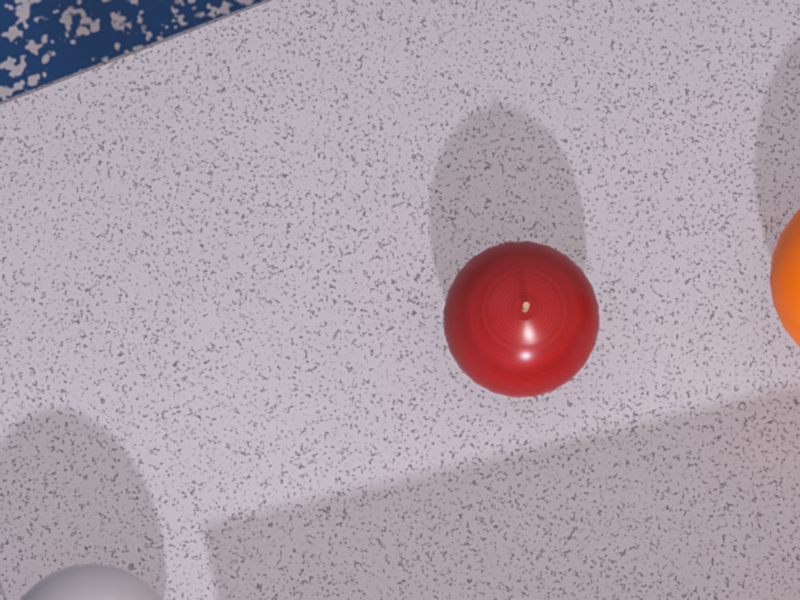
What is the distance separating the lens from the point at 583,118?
3.047 feet

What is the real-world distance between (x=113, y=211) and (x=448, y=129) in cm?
14.1

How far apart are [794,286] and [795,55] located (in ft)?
0.388

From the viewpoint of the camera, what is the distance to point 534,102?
3.051 ft

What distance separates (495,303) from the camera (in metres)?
0.862

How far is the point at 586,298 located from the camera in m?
0.871

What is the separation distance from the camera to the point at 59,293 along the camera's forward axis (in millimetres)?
919

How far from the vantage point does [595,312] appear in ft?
2.876

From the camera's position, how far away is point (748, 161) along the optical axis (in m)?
0.926

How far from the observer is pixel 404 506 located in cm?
90.6

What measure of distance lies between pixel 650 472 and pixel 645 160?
0.420 ft

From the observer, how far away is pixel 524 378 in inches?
34.15

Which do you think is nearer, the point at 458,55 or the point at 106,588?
the point at 106,588

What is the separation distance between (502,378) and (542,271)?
4.4cm

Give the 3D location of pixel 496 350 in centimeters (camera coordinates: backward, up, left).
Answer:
(-86.3, -1.9, -3.7)

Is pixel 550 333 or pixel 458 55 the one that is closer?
pixel 550 333

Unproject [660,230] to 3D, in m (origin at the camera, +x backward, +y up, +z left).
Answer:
(-0.922, 0.028, -0.106)

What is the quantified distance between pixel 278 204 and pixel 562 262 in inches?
4.96

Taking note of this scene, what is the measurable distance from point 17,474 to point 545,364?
219 millimetres

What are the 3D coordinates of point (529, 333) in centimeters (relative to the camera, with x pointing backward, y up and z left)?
(-86.0, -1.3, -4.9)
